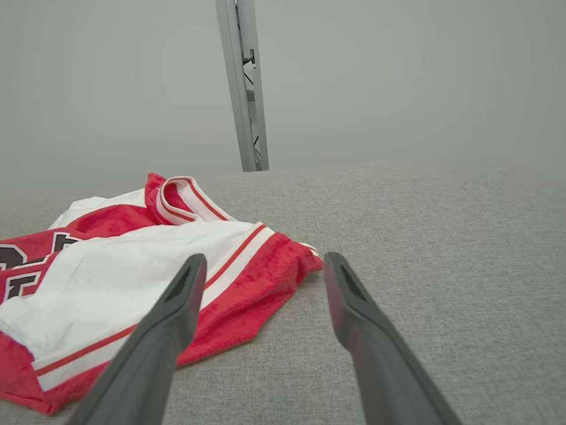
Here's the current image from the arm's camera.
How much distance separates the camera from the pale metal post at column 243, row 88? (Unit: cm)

It's about 60.0 centimeters away.

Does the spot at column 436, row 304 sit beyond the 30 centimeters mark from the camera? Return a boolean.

False

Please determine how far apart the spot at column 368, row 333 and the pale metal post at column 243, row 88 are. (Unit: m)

The distance is about 0.610 meters.

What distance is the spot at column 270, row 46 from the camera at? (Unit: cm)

Maybe 56.3 centimeters.

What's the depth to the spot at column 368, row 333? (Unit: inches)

The depth is 2.8 inches.

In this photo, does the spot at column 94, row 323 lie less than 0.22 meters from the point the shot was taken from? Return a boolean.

True

